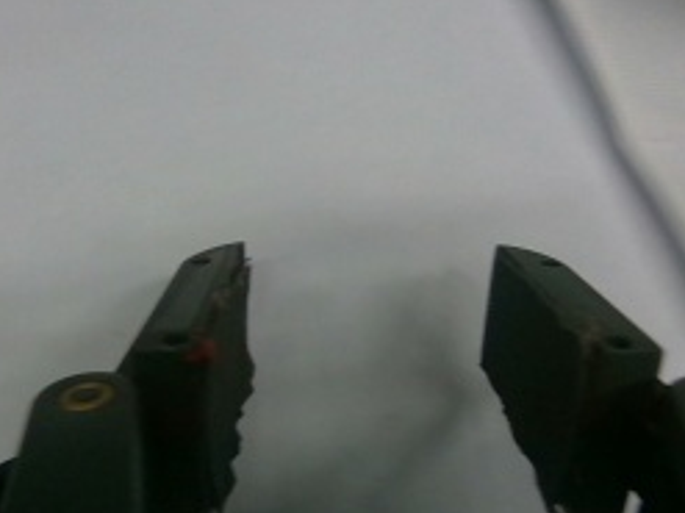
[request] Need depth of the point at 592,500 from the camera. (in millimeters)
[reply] It's about 74 mm away.
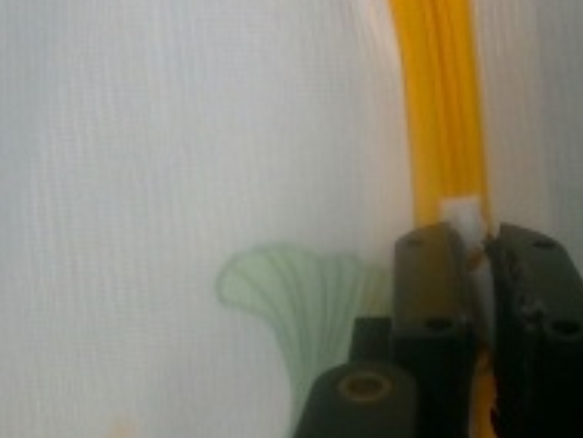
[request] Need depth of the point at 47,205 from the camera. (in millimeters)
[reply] It's about 131 mm away.
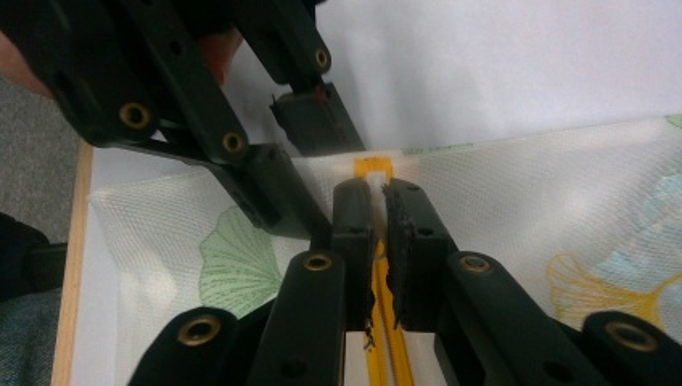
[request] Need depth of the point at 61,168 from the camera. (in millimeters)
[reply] It's about 929 mm away.
